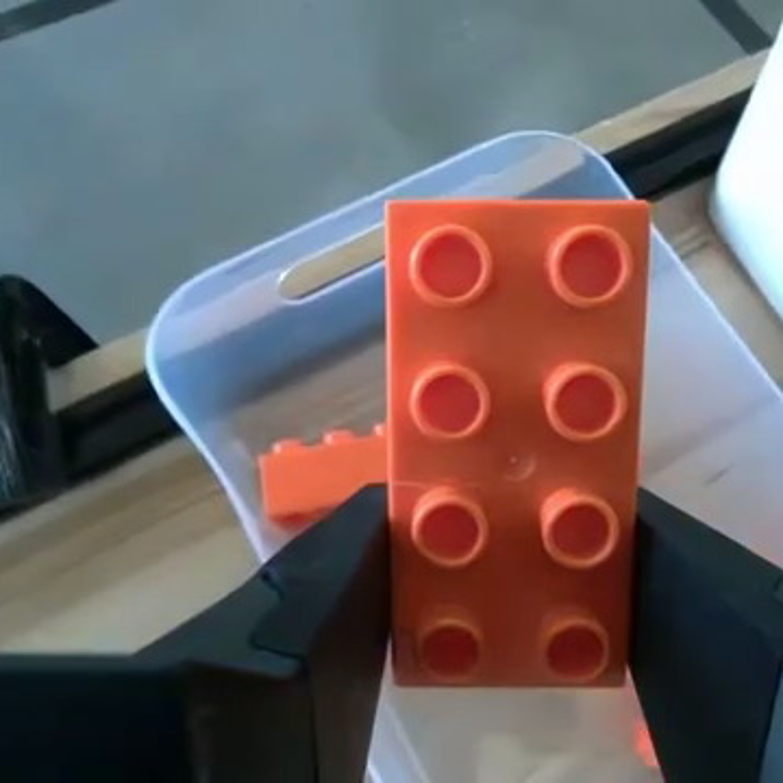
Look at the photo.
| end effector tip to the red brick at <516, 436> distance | 0.026 m |
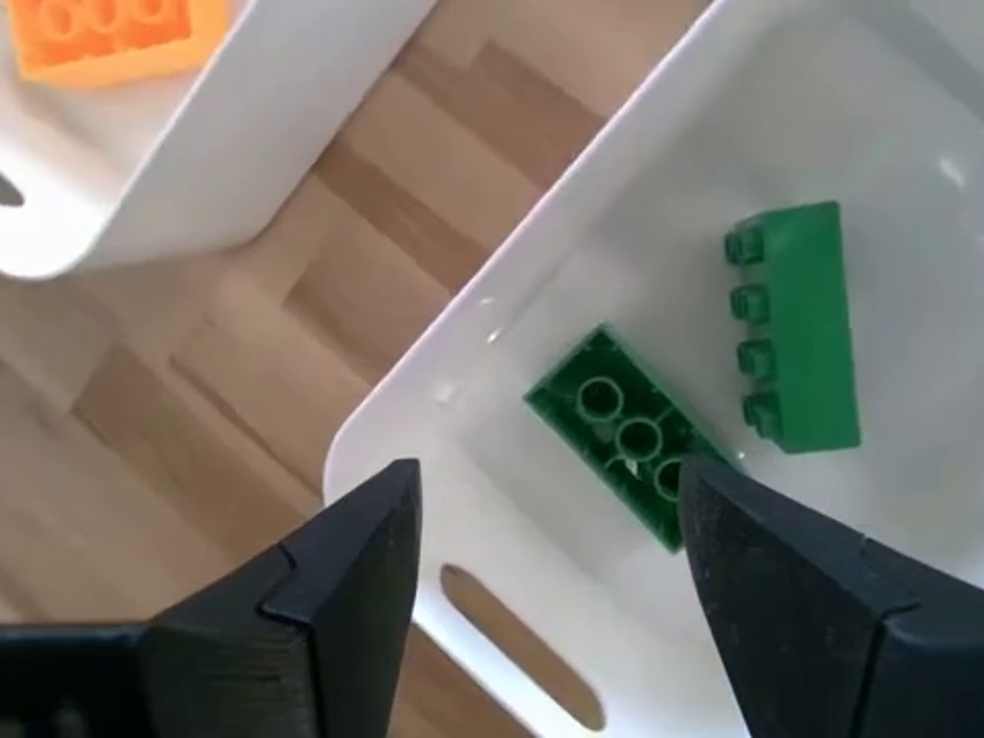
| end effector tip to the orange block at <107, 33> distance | 0.205 m |
